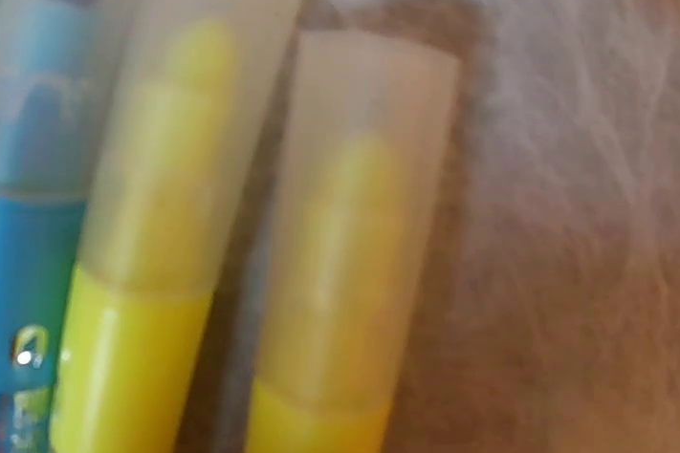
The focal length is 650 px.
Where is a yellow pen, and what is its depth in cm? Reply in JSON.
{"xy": [372, 97], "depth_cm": 5.6}
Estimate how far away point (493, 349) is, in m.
0.072
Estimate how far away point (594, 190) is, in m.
0.065
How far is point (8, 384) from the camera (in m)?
0.065
